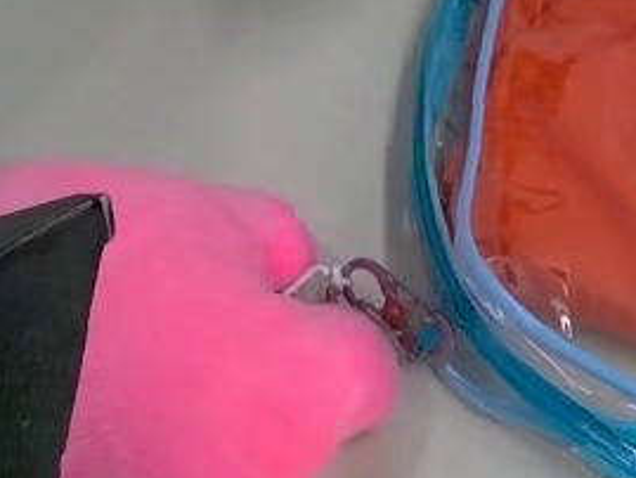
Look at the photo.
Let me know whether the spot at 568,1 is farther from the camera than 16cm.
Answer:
Yes.
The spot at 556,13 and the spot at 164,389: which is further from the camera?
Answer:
The spot at 556,13.
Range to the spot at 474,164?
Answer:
23.4cm.
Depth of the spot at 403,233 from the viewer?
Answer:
25.9cm.
